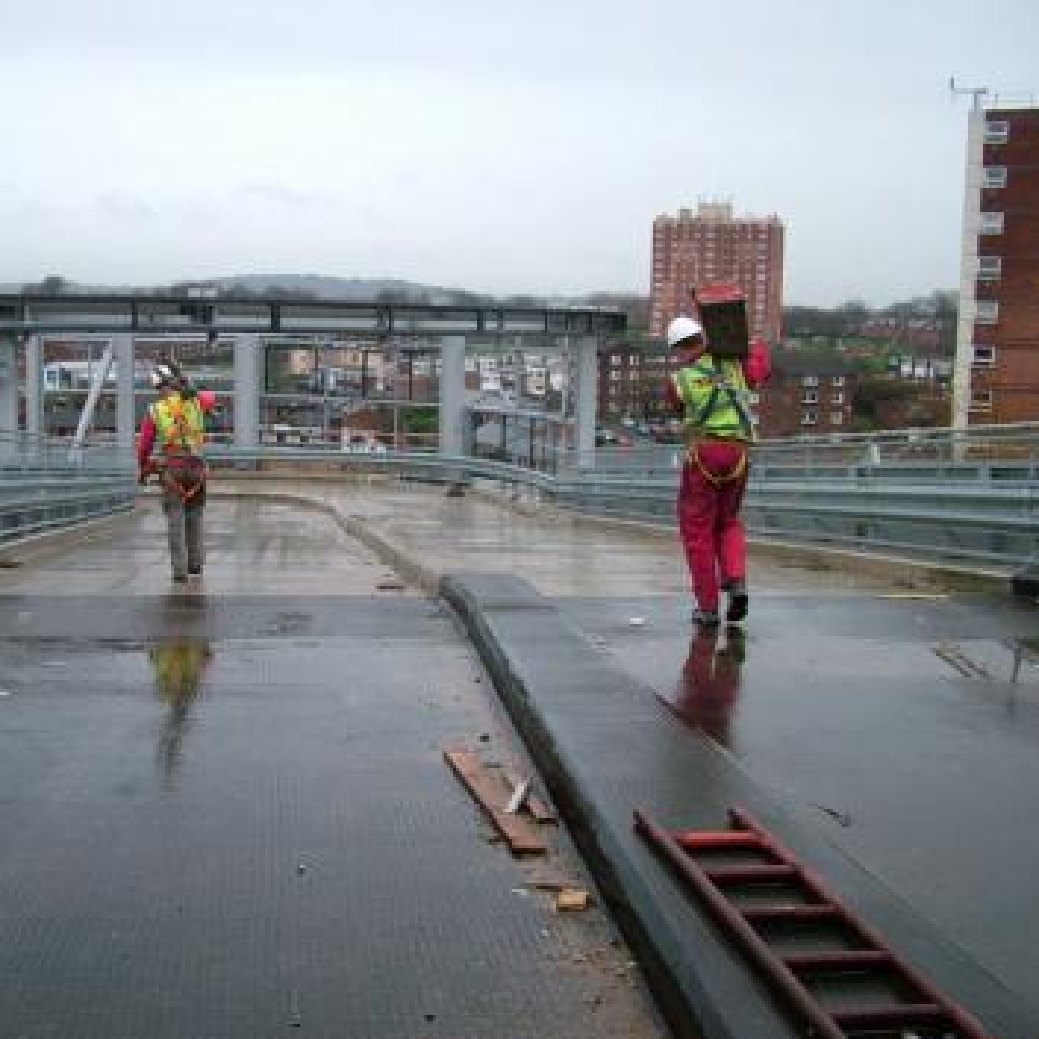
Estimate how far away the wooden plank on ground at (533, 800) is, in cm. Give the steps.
Edges: (505, 811), (555, 811)
Physical size ≈ 16.9 cm
Size in pixels = 555 - 505 = 50 px
Focal length ≈ 1430 px
Depth = focal length * physical size / size in pixels = 1430 * 16.9 / 50 = 483.3 cm
